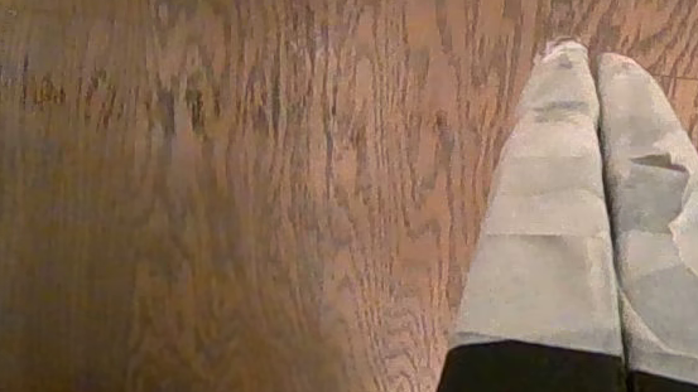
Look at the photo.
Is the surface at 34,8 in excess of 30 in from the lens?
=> No.
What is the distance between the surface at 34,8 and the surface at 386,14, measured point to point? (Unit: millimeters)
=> 233 mm.
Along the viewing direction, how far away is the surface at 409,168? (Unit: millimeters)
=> 560 mm.
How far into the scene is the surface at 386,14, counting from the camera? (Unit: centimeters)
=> 53.9 cm.
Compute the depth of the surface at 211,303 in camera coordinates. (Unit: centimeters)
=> 60.5 cm.
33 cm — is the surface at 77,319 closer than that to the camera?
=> No.
